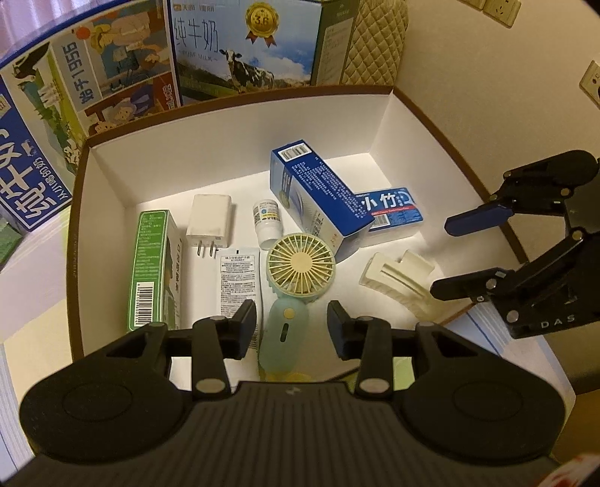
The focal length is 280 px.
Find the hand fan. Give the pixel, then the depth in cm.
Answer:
[296, 277], 24.4 cm

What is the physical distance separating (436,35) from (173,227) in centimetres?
79.9

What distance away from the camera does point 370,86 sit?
0.272 meters

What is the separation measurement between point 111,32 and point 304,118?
23.2 cm

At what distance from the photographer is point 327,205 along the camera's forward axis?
0.805ft

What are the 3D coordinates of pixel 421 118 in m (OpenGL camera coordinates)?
(0.141, 0.132, -0.264)

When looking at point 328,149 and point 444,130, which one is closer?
point 328,149

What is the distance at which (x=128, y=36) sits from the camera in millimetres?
187

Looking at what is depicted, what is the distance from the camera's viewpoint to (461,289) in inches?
6.04

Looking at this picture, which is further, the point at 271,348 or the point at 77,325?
the point at 271,348

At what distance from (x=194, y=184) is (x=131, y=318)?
178mm

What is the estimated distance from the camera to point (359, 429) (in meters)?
0.046

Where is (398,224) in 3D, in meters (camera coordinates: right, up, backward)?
(0.113, 0.015, -0.287)

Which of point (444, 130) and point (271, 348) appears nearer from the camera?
point (271, 348)

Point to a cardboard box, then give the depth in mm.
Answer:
(379,124), 332 mm

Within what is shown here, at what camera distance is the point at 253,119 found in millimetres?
264

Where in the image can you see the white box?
(240, 124)

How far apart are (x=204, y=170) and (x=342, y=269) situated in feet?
0.615

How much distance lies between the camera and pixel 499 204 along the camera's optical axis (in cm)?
16.0

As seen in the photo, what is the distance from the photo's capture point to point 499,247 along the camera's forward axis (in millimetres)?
208
